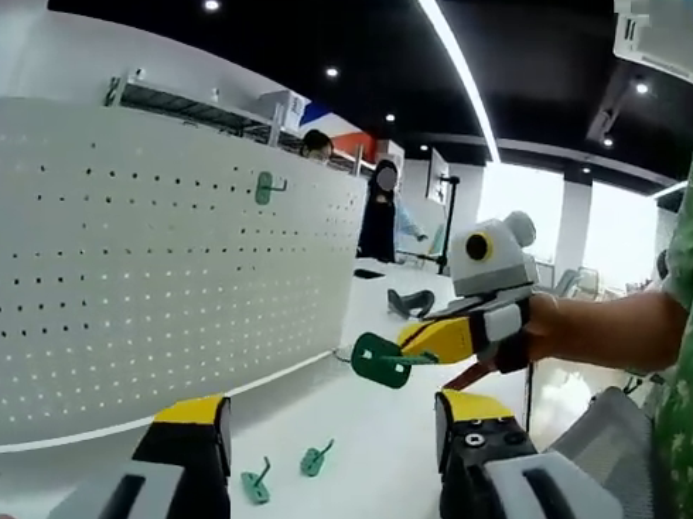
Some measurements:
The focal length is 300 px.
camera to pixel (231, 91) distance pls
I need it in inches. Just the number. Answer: 104.1
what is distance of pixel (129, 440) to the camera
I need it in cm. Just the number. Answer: 24.3
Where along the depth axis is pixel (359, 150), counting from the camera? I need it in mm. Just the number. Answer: 3821
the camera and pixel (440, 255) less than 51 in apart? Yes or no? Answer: No.
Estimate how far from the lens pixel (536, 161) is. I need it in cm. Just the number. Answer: 452.8
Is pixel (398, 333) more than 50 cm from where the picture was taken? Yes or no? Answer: Yes.
